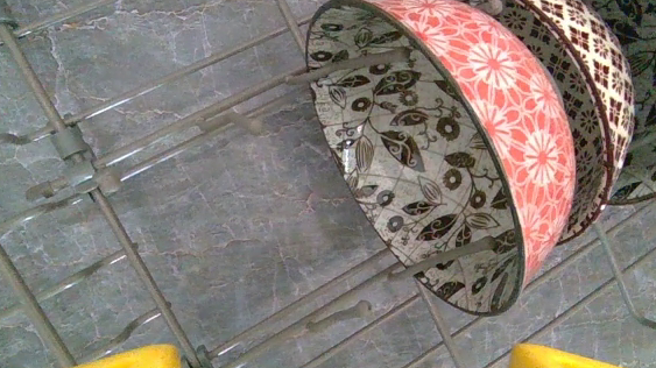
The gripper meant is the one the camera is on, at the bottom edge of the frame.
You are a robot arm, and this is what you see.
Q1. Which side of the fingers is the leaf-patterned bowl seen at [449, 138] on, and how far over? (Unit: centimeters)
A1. right by 4.6

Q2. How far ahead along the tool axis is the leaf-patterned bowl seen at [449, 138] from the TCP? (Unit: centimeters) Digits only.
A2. 12.2

